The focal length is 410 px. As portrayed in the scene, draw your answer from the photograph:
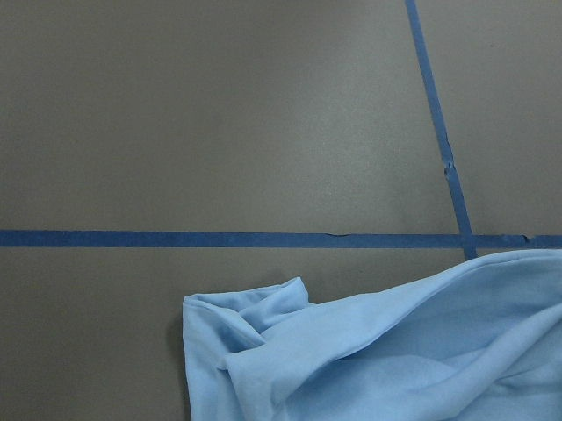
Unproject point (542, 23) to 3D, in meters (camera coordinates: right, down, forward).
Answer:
(0.256, -0.186, 0.397)

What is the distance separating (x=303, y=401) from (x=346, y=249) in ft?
0.322

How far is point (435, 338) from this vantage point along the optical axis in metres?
0.241

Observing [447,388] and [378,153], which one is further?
[378,153]

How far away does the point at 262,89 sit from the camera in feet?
1.002

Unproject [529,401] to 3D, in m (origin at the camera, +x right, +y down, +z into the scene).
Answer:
(0.150, 0.114, 0.246)

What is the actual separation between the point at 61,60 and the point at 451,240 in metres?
0.300

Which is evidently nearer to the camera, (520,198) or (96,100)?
(96,100)

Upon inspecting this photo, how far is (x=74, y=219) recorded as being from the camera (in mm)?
245

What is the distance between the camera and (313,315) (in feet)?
0.753

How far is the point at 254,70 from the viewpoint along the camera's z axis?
1.019ft

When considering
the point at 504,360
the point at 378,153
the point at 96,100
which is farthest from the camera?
the point at 378,153

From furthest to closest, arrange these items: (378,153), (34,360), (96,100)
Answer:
1. (378,153)
2. (96,100)
3. (34,360)

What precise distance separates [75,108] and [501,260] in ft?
0.964

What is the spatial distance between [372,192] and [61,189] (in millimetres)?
204

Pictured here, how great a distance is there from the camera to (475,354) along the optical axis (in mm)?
243

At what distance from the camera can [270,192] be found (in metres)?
0.275

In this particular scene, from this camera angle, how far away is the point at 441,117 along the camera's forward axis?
32.8 cm

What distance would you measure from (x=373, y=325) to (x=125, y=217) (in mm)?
159

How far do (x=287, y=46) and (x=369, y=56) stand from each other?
0.226ft

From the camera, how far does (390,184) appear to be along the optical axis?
29.5 centimetres

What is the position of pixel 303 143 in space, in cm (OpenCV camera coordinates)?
(1.6, -5.0, 29.5)
